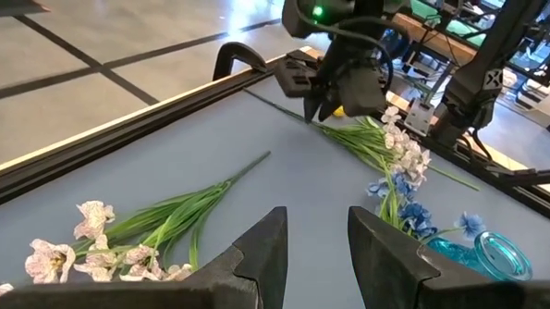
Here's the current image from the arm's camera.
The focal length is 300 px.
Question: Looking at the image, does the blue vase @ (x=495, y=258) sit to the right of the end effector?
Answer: yes

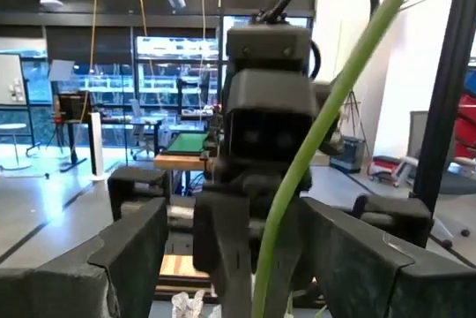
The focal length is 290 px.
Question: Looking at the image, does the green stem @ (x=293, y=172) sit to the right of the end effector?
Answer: yes

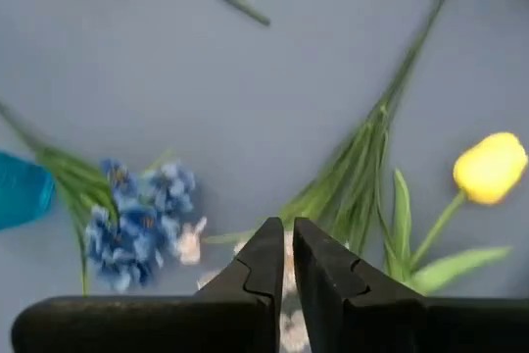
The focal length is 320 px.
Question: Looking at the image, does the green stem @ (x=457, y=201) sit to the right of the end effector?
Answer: yes

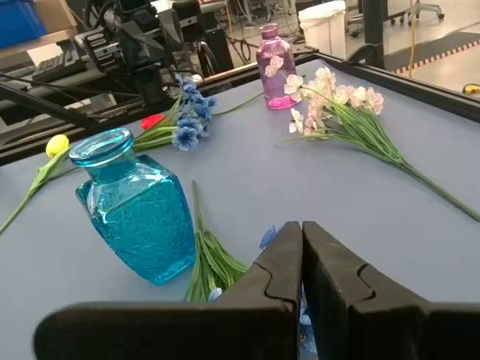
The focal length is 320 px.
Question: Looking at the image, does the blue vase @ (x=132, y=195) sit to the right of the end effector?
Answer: no

